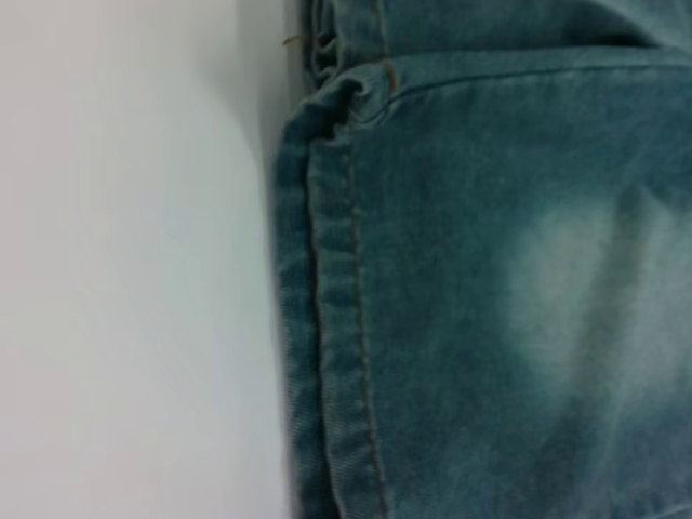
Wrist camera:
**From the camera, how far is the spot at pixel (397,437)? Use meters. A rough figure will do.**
The spot at pixel (397,437) sits about 0.22 meters away.

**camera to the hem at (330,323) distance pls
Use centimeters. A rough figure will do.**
21 centimeters.

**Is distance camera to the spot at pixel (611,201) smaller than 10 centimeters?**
No

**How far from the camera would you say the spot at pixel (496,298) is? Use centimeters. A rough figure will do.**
Close to 25 centimeters.

